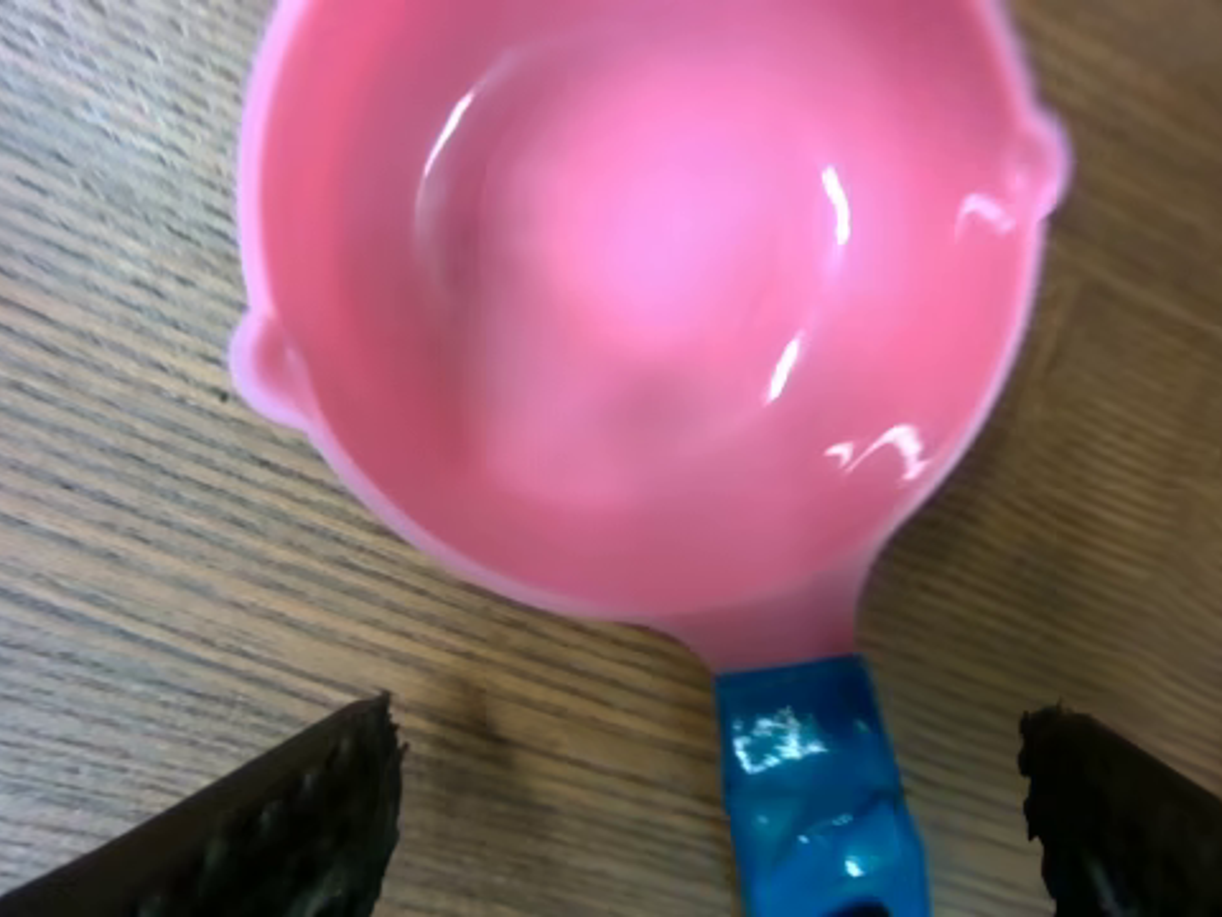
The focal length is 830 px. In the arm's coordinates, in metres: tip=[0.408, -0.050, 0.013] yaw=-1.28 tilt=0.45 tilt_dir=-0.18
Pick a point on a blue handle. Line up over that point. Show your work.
Blue handle: pixel (823, 831)
Spot straight below the gripper: (690, 689)
Error right in the picture ≈ 0.012 m
Error up in the picture ≈ -0.011 m
Picture right, in the arm's axes = (cos(yaw), sin(yaw)) = (cos(-1.28), sin(-1.28)) = (0.287, -0.958)
Picture up, in the arm's axes = (-sin(yaw), cos(yaw)) = (0.958, 0.287)
Move = error right × picture right + error up × picture up = 0.012 × (0.287, -0.958) + (-0.011) × (0.958, 0.287) = (-0.007, -0.015) m
Goal = tip + move = (0.408, -0.050) + (-0.007, -0.015) = (0.401, -0.065) m
Length of the move = √((-0.007)² + (-0.015)²) = 0.017 m
Lined up before the move (within 0.02 m)? 0.017 < 0.02, so yes
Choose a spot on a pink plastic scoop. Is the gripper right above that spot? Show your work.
Pink plastic scoop: pixel (642, 225)
Spot straight below the gripper: (690, 689)
Error right in the picture ≈ -0.009 m
Error up in the picture ≈ 0.062 m
Picture right, in the arm's axes = (cos(yaw), sin(yaw)) = (cos(-1.28), sin(-1.28)) = (0.287, -0.958)
Picture up, in the arm's axes = (-sin(yaw), cos(yaw)) = (0.958, 0.287)
Move = error right × picture right + error up × picture up = -0.009 × (0.287, -0.958) + 0.062 × (0.958, 0.287) = (0.057, 0.026) m
Goal = tip + move = (0.408, -0.050) + (0.057, 0.026) = (0.465, -0.024) m
Length of the move = √(0.057² + 0.026²) = 0.063 m
Lined up (within 0.02 m)? 0.063 ≥ 0.02, so no
